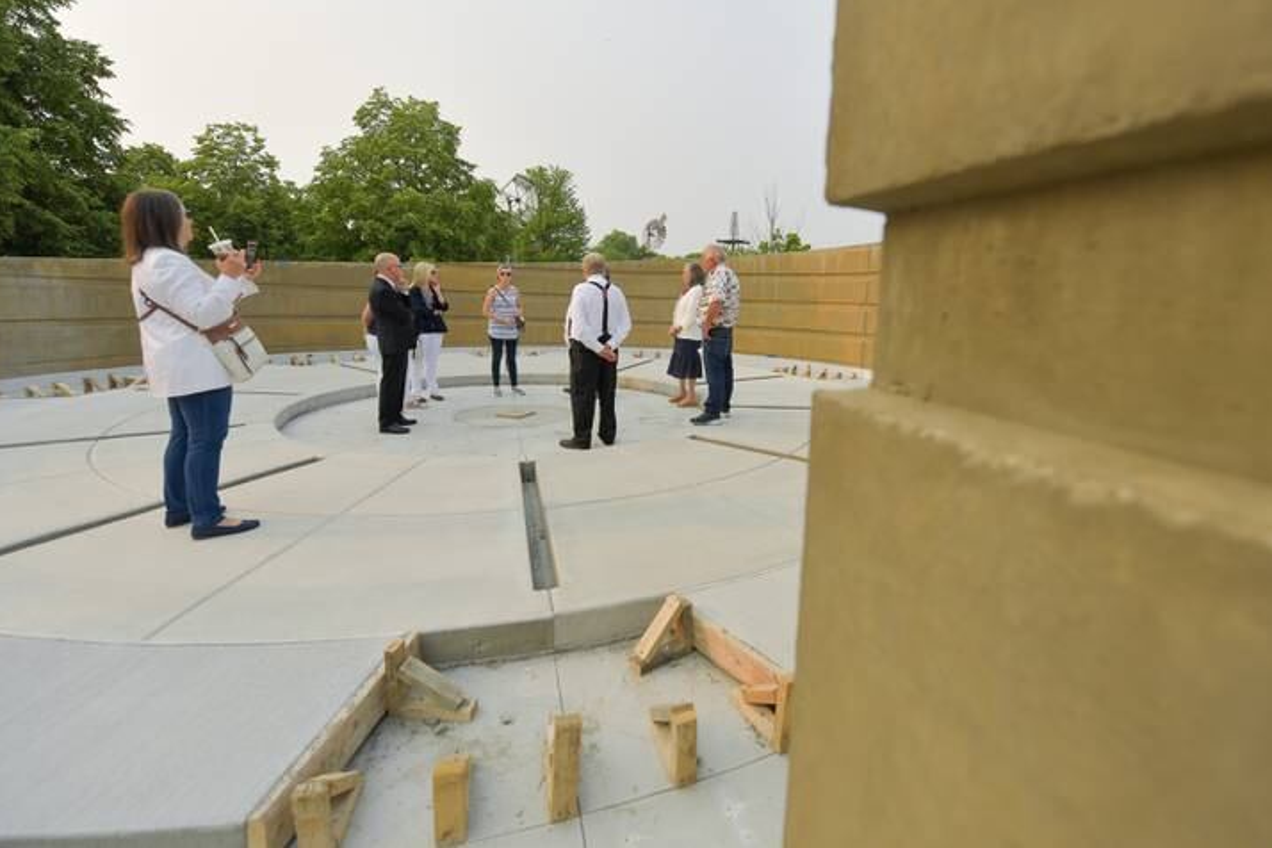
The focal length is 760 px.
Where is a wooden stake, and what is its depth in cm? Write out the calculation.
Pixel: (563, 765)
Opposite edges: (560, 820), (565, 713)
Size in pixels = √((565 - 560)² + (820 - 713)²) = 107 px
True size ≈ 31.9 cm
Depth = focal length · true size / size in pixels = 760 · 31.9 / 107 = 226.6 cm
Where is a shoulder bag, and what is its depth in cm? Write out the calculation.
Pixel: (223, 342)
Opposite edges: (139, 293), (264, 366)
Size in pixels = √((264 - 139)² + (366 - 293)²) = 145 px
True size ≈ 72.1 cm
Depth = focal length · true size / size in pixels = 760 · 72.1 / 145 = 377.9 cm
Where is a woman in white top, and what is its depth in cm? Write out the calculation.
Pixel: (186, 353)
Opposite edges: (164, 193), (207, 535)
Size in pixels = √((207 - 164)² + (535 - 193)²) = 345 px
True size ≈ 165.5 cm
Depth = focal length · true size / size in pixels = 760 · 165.5 / 345 = 364.6 cm
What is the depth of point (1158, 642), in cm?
108.2
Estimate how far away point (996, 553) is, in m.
1.24
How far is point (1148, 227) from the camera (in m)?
1.15
